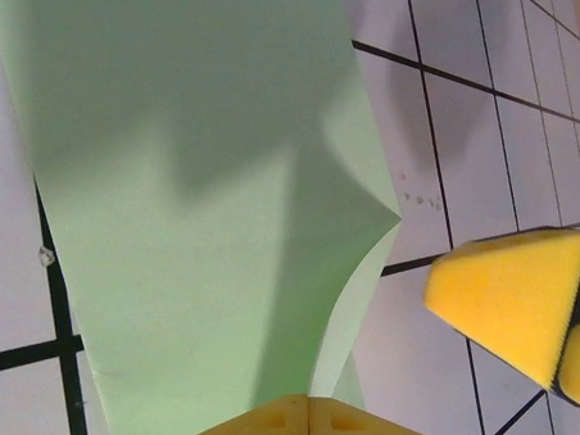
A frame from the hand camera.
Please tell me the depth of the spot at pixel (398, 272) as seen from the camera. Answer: 221 mm
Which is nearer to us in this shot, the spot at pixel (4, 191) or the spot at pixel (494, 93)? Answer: The spot at pixel (4, 191)
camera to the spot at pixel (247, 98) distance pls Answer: 164 mm
